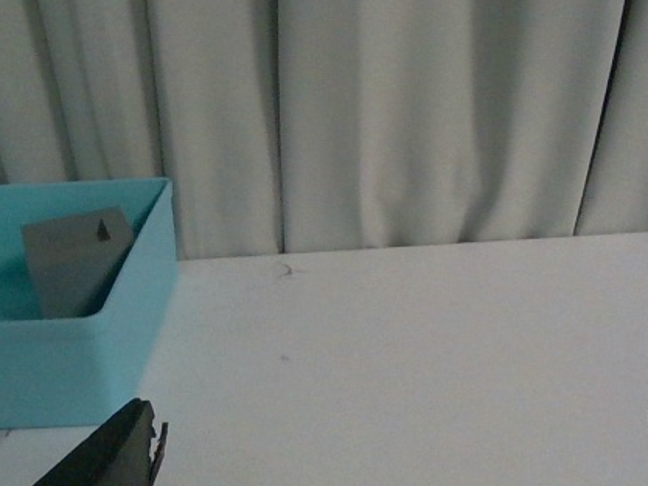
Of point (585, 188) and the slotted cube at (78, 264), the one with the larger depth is point (585, 188).
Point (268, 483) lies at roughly 41.0 centimeters from the camera.
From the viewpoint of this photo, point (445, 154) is 63.5 centimeters away.
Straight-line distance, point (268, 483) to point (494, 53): 43.0 centimeters.
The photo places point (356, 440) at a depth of 44.2 centimeters.
